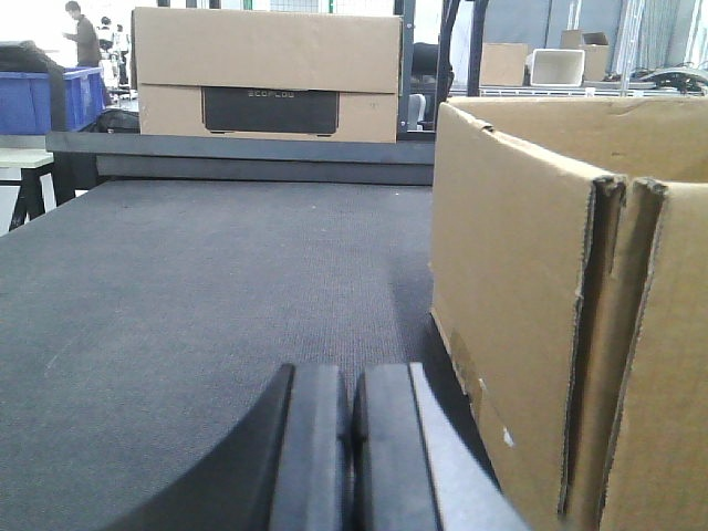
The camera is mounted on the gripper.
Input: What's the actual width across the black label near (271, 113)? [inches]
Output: 3.0
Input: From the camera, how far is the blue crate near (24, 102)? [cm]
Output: 149.6
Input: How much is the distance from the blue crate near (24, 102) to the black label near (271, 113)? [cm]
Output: 89.3
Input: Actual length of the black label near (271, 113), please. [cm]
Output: 24.7
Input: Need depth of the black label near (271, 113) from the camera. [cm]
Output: 100.5
